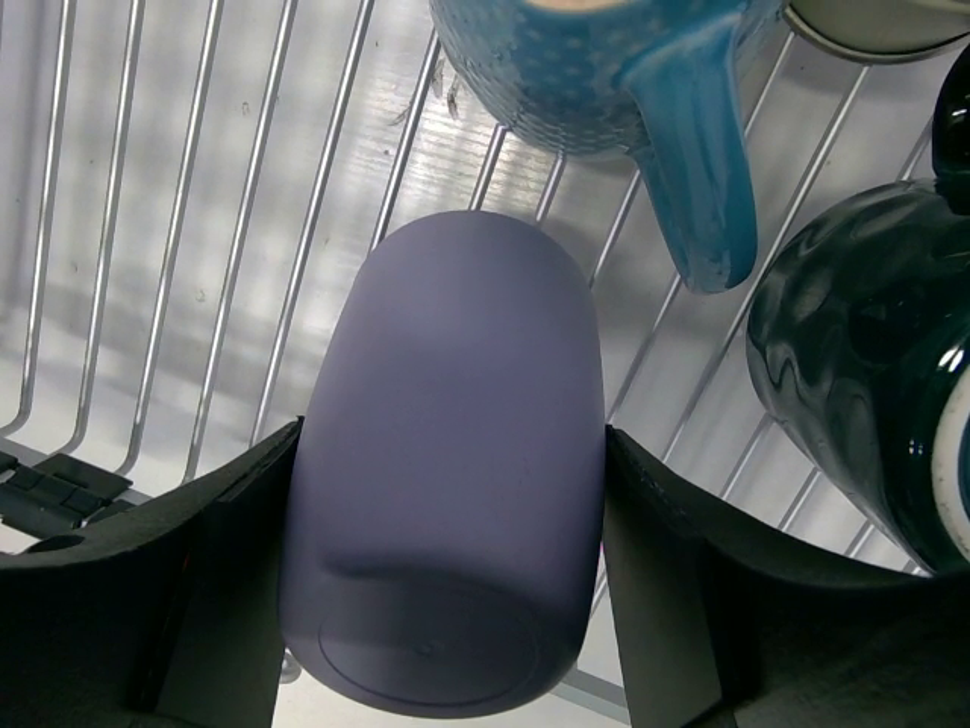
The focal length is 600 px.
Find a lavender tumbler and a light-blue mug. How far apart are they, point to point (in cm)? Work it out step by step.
Lavender tumbler: pixel (440, 455), depth ≈ 10.1 cm
Light-blue mug: pixel (591, 70), depth ≈ 9.1 cm
Difference in the image plane ≈ 6.6 cm
Depth difference = 10.1 - 9.1 = 1.0 cm
Total distance = √(difference in the image plane² + depth difference²) = √(6.6² + 1.0²) = 6.7 cm
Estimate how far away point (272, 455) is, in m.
0.119
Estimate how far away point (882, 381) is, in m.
0.112
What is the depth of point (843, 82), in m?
0.201
